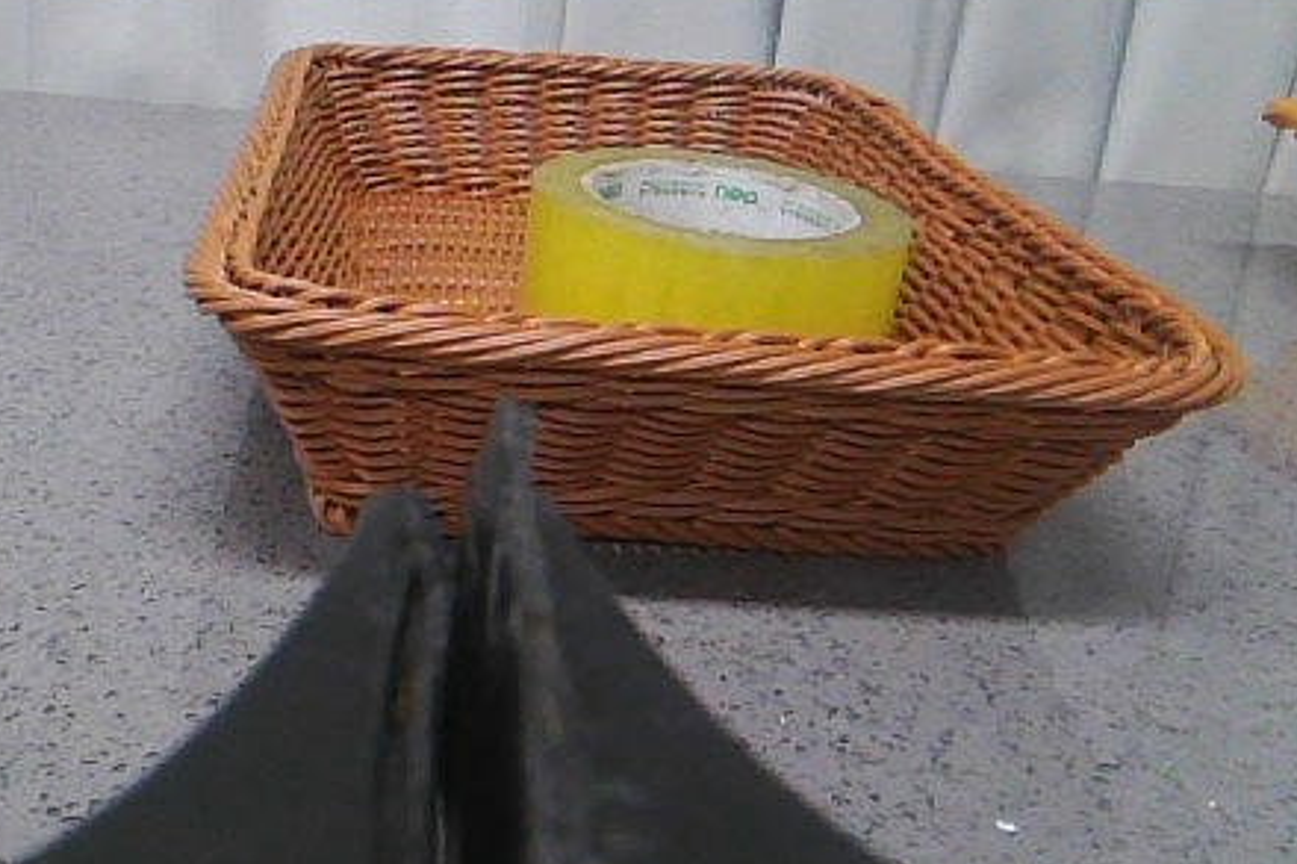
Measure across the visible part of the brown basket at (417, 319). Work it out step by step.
Real span ≈ 24.2 cm
Opposite edges: (186, 280), (1220, 327)
Span in pixels = √((1220 − 186)² + (327 − 280)²) = 1035 px
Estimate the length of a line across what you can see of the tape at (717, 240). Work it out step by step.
Real span ≈ 10.5 cm
Opposite edges: (529, 229), (906, 253)
Span in pixels = √((906 − 529)² + (253 − 229)²) = 378 px
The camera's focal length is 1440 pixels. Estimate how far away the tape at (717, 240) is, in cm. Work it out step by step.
Depth = focal length × real span ÷ span in pixels = 1440 × 10.5 ÷ 378 = 40.0 cm
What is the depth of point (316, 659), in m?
0.091
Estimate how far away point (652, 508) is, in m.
0.341
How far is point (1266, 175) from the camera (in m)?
0.810
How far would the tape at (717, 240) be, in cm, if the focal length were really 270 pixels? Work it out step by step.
Depth = focal length × real span ÷ span in pixels = 270 × 10.5 ÷ 378 = 7.5 cm
